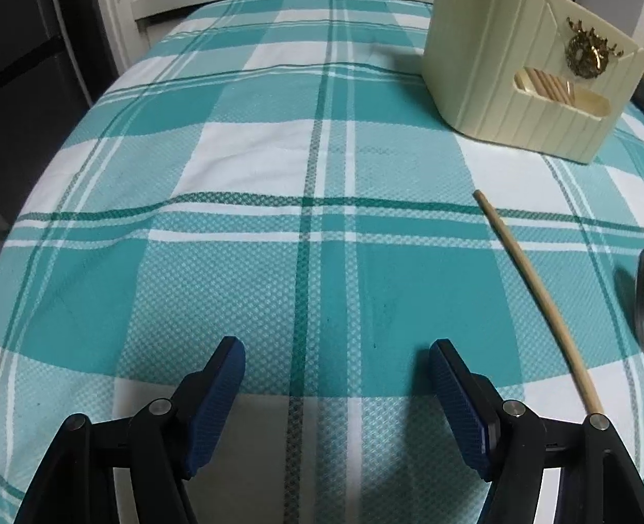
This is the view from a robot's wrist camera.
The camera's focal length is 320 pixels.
Query: Can you tell how far the spot at x=91, y=354 is from the camera, in centimetres? Number only.
Result: 11.5
Query: Depth of the spot at x=466, y=155 minus depth of the spot at x=528, y=46, in centimetres? Number only.
Result: 5.9
Query: Depth-wise, the spot at x=138, y=106 or the spot at x=404, y=143: which comes first?
Result: spot at x=404, y=143
Query: Any idea how far the spot at x=528, y=46 is from the spot at x=218, y=118, in centimetres? Number only.
Result: 21.3
